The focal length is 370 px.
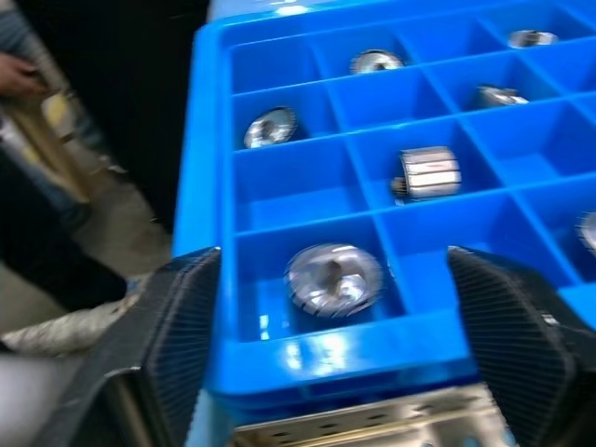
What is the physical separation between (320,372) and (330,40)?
7.73 inches

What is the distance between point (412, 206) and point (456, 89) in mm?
101

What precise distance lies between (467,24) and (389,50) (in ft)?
0.16

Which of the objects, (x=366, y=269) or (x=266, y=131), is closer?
(x=366, y=269)

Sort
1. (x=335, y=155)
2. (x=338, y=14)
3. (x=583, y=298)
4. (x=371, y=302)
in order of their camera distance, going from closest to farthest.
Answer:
(x=583, y=298) → (x=371, y=302) → (x=335, y=155) → (x=338, y=14)

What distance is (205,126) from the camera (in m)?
0.16

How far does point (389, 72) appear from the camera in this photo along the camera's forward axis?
0.19m

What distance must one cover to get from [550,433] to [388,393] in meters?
0.05

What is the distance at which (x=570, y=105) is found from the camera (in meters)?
0.17

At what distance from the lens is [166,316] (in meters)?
0.07

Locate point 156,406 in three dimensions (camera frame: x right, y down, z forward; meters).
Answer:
(-0.022, 0.030, 0.061)

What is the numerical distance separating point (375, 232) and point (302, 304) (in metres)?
0.04

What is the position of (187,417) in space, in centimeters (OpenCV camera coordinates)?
(-2.0, 3.7, 7.0)

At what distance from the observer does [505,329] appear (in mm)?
74

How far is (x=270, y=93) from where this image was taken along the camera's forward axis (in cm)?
19.4

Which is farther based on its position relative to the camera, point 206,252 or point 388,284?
point 388,284

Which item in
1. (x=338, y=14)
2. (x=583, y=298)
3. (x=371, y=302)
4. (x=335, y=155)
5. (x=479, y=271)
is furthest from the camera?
(x=338, y=14)

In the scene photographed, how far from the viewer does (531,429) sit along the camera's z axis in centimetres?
6.6

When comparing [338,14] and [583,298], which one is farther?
[338,14]

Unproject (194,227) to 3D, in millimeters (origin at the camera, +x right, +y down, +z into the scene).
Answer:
(-34, 1, 129)

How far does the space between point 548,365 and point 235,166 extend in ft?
0.46

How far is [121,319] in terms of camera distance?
0.07m

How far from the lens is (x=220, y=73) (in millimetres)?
192
